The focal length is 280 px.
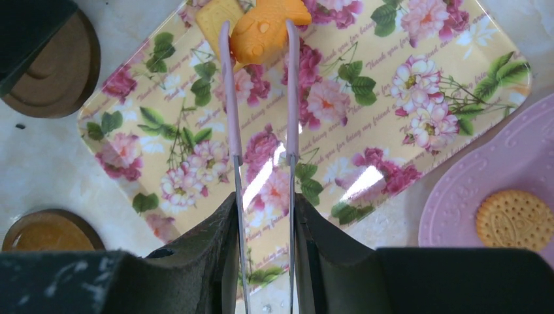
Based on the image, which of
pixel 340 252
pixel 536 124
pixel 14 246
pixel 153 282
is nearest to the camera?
pixel 153 282

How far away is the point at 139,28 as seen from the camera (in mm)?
239

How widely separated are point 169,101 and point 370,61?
6.49 inches

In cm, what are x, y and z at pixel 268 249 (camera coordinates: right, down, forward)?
(-0.7, 7.7, 23.9)

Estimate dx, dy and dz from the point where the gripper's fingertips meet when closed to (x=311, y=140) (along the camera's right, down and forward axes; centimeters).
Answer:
(3.1, -3.4, 7.3)

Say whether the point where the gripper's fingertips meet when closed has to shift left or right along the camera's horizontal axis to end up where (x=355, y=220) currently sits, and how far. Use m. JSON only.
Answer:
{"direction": "right", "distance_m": 0.063}

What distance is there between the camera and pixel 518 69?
0.188m

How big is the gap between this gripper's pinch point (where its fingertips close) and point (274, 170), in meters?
0.081

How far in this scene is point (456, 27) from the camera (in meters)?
0.199

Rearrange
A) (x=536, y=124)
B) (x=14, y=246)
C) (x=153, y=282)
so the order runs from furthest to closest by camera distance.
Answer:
1. (x=14, y=246)
2. (x=536, y=124)
3. (x=153, y=282)

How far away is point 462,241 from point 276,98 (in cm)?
18.0

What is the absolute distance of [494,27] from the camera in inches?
7.32

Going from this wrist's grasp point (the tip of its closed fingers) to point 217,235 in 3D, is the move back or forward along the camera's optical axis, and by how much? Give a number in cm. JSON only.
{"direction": "back", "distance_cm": 6.1}

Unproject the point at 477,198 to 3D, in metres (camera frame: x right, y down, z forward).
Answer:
(0.149, 0.029, 0.208)

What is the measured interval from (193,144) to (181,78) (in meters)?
0.055

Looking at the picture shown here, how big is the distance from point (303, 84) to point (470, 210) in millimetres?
158

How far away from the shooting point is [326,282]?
0.177ft

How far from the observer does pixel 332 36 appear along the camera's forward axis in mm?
211

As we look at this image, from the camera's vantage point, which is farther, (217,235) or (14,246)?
(14,246)

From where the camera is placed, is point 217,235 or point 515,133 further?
point 515,133

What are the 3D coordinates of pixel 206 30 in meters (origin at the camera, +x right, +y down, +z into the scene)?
(-0.055, -0.100, 0.220)

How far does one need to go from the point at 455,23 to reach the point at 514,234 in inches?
6.16

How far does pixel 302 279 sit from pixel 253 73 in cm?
17.1

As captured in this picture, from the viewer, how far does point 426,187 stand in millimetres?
217

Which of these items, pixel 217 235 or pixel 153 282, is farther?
pixel 217 235

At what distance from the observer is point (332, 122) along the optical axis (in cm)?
21.8

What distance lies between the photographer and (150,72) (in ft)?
0.784
